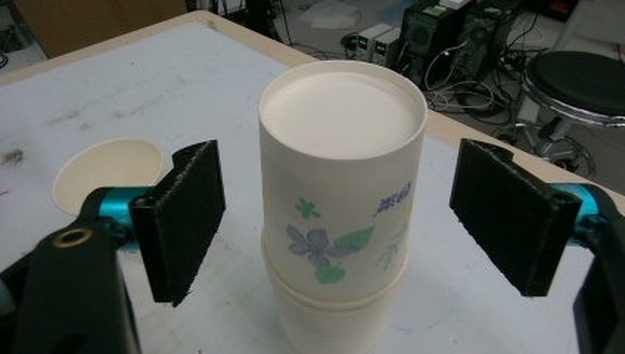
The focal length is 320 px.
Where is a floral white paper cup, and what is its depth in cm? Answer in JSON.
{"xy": [344, 111], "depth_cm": 10.4}
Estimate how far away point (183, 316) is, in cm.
23.2
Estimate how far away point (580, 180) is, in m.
0.344
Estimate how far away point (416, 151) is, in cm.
9.5
